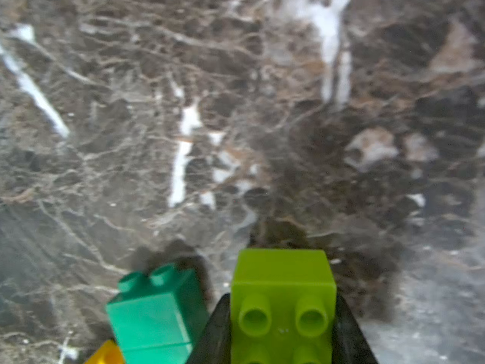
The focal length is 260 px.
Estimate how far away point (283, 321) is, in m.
0.08
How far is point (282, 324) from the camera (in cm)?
7.8
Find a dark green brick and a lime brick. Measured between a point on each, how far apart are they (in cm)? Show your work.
Dark green brick: pixel (155, 312), depth ≈ 9.5 cm
Lime brick: pixel (283, 300), depth ≈ 7.7 cm
Difference across the image ≈ 4.9 cm
Depth difference = 9.5 - 7.7 = 1.8 cm
Straight-line distance = √(difference across the image² + depth difference²) = √(4.9² + 1.8²) = 5.2 cm
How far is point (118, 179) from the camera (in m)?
0.11
